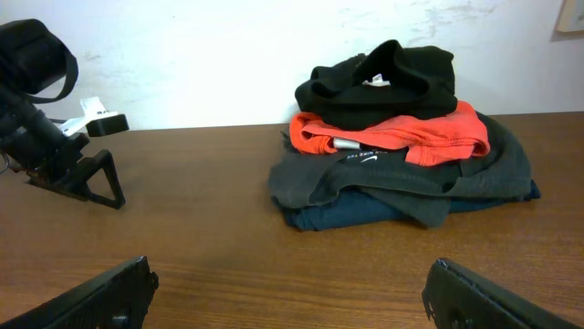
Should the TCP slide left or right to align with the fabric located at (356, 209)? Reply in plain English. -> Measured against the claw, the fabric located at (356, 209) lies right.
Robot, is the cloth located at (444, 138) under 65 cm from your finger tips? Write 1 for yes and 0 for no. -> 1
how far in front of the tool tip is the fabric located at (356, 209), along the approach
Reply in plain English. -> The approach depth from the fingertips to the fabric located at (356, 209) is about 21.0 cm.
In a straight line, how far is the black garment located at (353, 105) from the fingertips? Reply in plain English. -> From the end effector fingertips to the black garment located at (353, 105) it is 27.5 cm.
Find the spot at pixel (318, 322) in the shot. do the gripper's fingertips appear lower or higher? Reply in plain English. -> The gripper's fingertips are higher in the shot.
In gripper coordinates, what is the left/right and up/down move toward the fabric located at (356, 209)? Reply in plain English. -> To center the fabric located at (356, 209) on the tool axis, the gripper moves 7.4 cm to the right and 11.4 cm down.
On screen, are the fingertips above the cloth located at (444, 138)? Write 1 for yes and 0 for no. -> 0.
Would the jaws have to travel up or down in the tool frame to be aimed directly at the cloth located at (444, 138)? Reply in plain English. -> In the end effector's frame, pointing straight at the cloth located at (444, 138) requires the gripper to move down.
